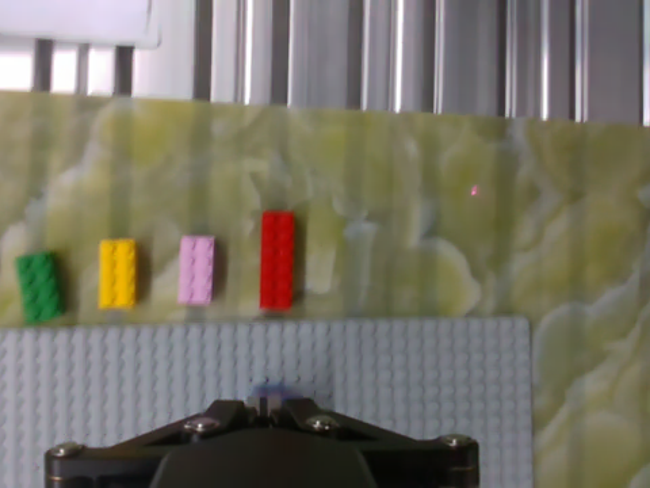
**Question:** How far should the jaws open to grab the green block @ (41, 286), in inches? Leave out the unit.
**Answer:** 0.7

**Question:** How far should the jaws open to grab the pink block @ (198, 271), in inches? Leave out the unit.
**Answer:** 0.6

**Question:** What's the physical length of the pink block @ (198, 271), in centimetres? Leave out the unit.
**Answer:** 3.3

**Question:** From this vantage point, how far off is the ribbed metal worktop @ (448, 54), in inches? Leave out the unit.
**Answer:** 12.6

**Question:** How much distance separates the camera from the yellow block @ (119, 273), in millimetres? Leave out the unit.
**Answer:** 292

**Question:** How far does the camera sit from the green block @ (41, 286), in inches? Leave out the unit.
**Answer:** 11.4

